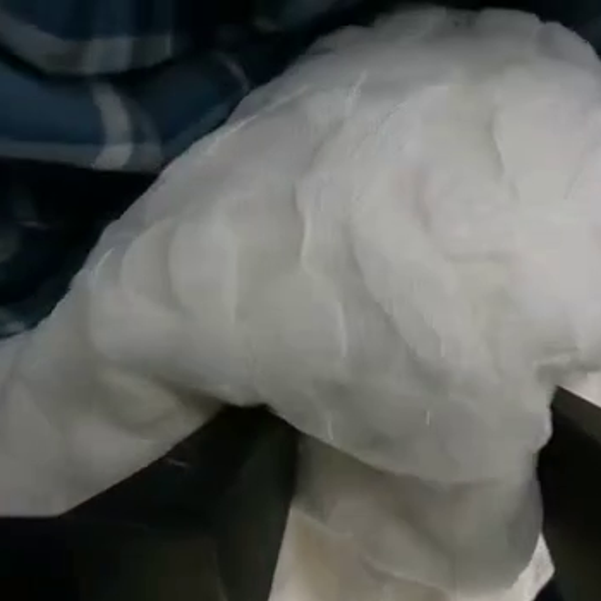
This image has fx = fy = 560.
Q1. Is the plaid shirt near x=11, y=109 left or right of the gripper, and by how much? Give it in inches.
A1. left 2.4 inches

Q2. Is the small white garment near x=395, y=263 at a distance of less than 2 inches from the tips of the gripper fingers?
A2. yep

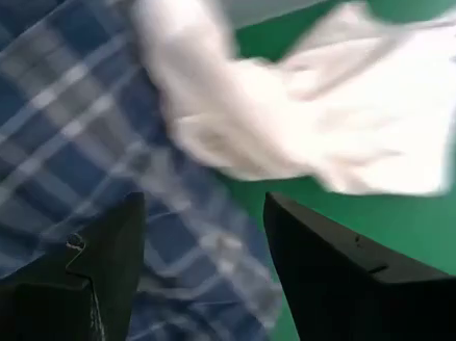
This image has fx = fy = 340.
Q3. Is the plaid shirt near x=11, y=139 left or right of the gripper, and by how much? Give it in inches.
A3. left 3.3 inches

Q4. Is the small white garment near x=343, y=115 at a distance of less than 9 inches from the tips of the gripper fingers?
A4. yep

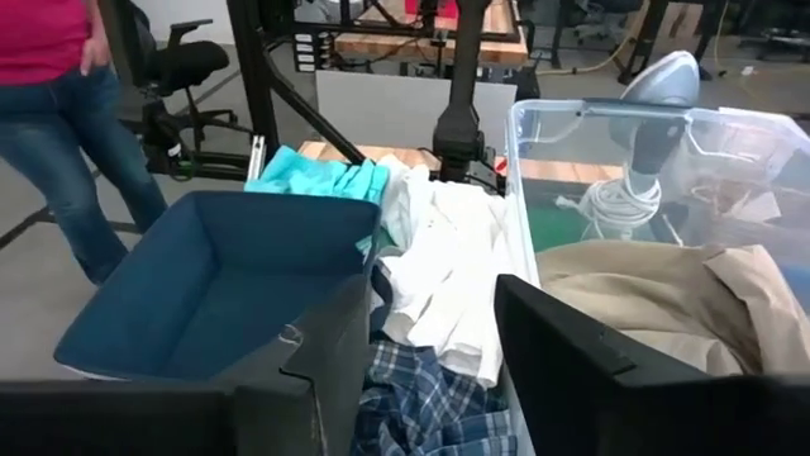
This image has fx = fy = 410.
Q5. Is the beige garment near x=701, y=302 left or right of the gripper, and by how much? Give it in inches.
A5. right 11.7 inches

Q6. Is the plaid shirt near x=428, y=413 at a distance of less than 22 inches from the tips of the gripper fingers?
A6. yep

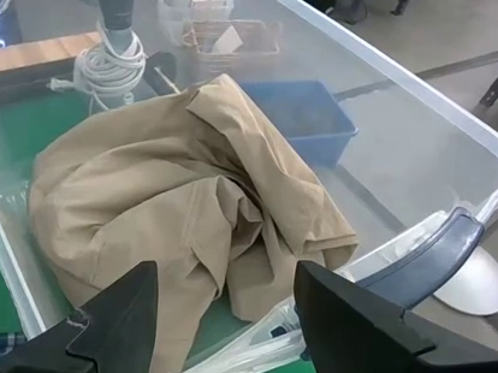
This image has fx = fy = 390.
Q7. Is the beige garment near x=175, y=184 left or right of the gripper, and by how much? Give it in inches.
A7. left 1.3 inches

